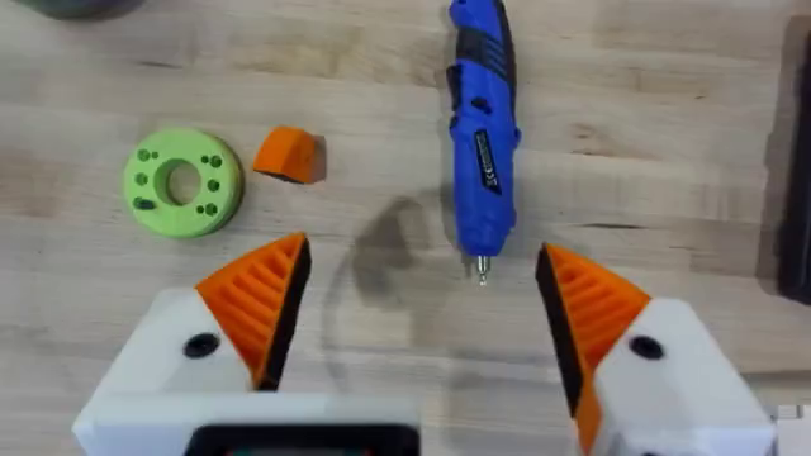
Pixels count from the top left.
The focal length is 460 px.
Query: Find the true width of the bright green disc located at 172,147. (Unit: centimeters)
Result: Roughly 9.0 cm
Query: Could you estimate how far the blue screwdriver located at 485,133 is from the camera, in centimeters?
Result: Roughly 34.8 cm
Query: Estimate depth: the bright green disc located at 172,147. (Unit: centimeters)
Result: Roughly 36.8 cm
